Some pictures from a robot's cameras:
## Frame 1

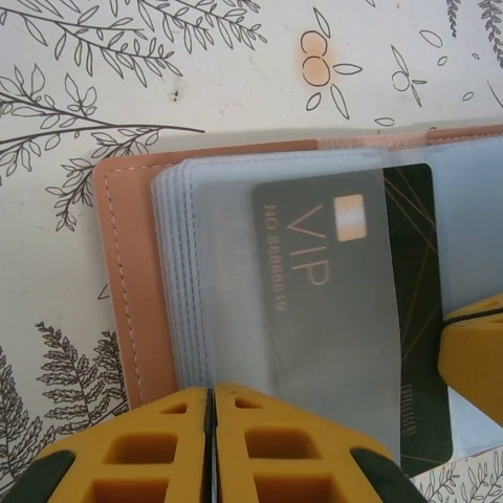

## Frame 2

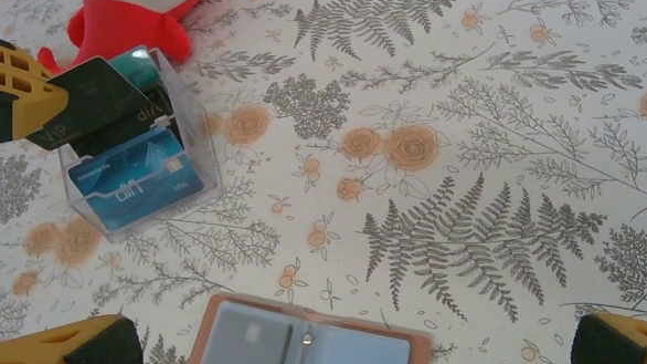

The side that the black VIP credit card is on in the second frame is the left.
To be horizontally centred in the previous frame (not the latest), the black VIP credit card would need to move left.
